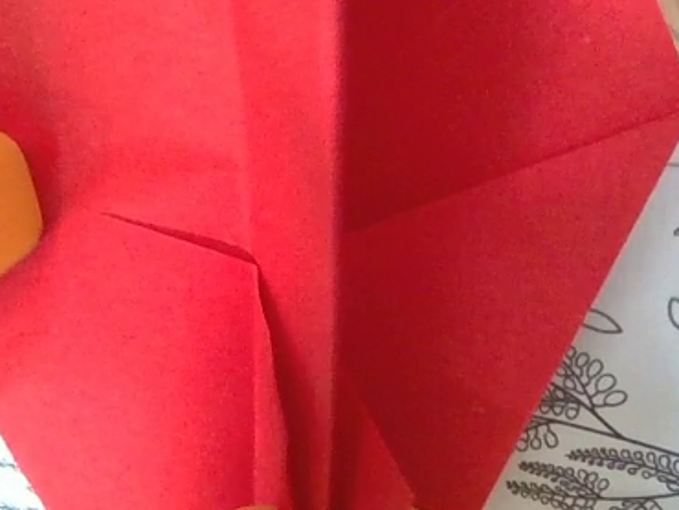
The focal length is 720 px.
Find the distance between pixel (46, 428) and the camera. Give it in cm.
10 cm.
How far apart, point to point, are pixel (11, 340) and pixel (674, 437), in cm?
9 cm.
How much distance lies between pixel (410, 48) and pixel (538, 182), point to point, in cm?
2 cm.
